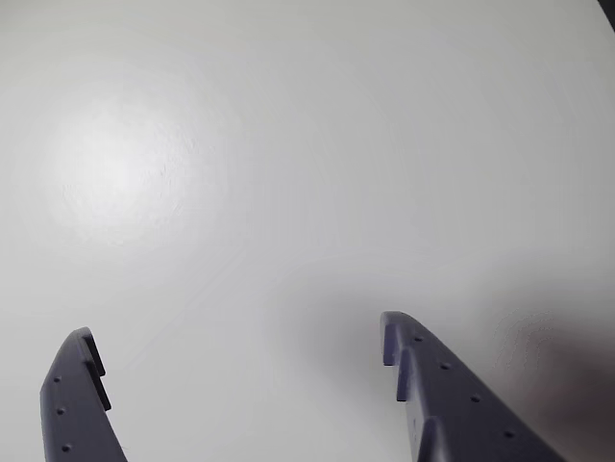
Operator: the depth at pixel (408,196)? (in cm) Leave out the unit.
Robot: 21.7
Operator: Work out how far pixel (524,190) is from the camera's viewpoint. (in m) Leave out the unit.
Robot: 0.219
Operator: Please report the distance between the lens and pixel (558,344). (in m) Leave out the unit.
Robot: 0.218
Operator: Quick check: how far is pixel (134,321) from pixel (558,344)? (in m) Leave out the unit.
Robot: 0.190
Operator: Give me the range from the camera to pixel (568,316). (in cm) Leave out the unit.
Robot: 21.8
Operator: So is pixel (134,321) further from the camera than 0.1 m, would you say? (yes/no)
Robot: Yes
